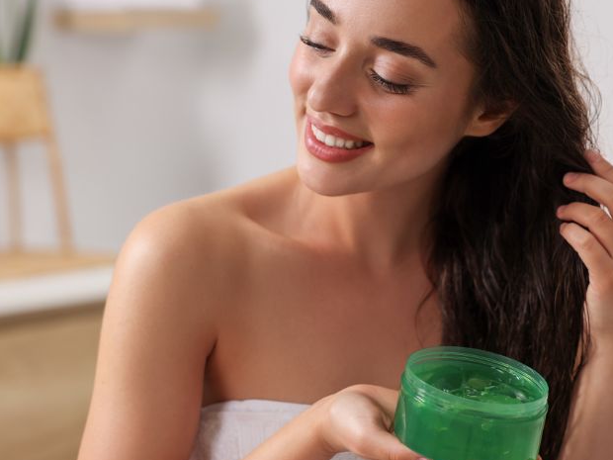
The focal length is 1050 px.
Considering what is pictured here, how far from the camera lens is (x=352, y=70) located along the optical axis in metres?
1.12

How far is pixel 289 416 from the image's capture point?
1293 millimetres

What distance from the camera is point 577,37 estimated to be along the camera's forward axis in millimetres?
2540

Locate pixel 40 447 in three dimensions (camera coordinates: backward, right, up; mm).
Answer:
(-2518, -637, -520)

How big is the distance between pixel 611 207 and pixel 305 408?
441 mm

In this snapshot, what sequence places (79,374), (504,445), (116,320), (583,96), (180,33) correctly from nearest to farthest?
(504,445) → (116,320) → (583,96) → (79,374) → (180,33)

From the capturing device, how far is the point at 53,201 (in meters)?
3.07

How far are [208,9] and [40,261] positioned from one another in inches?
39.4

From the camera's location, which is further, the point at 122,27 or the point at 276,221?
the point at 122,27

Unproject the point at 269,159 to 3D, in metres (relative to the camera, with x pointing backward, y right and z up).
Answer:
(-3.31, -0.12, 0.22)

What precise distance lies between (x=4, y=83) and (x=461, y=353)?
1.99 metres

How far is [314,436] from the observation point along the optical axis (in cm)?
103

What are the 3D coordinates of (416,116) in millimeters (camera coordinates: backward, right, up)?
(-1153, 121, 125)

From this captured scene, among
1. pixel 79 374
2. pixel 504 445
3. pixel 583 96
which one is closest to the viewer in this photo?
pixel 504 445

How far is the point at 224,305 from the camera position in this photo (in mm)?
1249

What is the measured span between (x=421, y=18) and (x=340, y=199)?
0.34 m

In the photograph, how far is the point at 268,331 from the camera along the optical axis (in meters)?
1.30

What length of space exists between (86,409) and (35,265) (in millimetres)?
394

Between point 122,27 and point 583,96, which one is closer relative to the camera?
point 583,96

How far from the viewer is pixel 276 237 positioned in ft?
4.40

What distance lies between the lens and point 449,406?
0.89 meters

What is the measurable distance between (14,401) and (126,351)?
1404 millimetres

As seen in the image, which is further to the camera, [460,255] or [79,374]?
[79,374]
